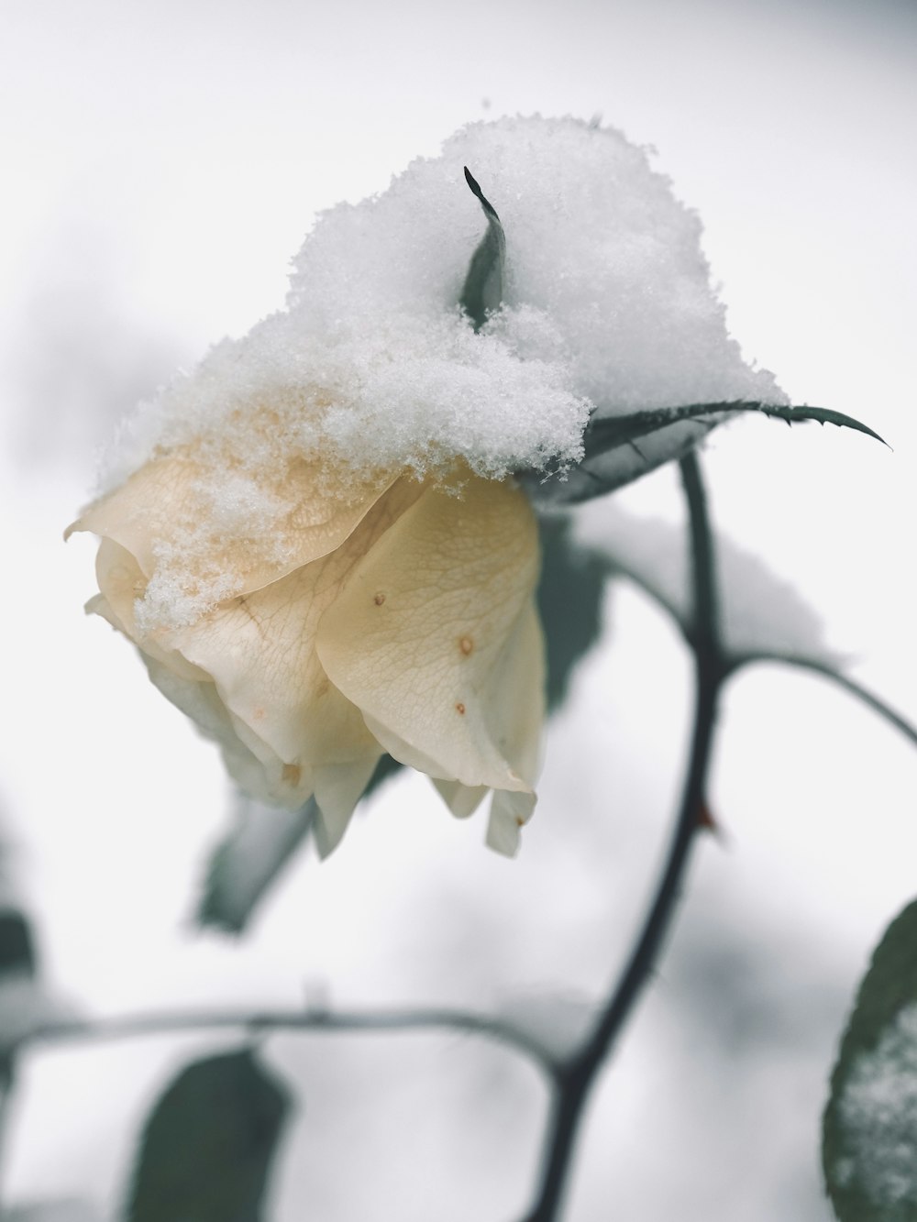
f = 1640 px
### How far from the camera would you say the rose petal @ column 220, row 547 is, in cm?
I'd say 21 centimeters.

